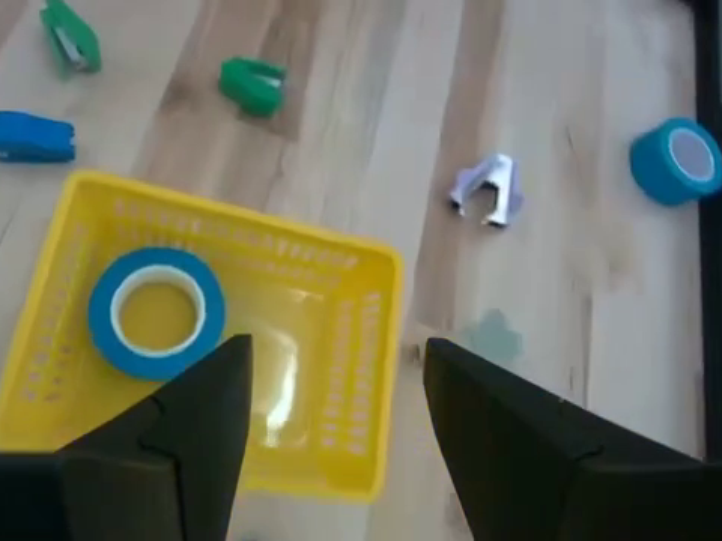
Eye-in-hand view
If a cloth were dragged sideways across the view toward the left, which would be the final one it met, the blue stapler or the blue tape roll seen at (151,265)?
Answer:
the blue stapler
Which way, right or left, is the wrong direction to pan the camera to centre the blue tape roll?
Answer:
right
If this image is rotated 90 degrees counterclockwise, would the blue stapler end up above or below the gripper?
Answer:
below
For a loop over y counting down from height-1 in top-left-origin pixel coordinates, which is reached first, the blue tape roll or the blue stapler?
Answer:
the blue tape roll
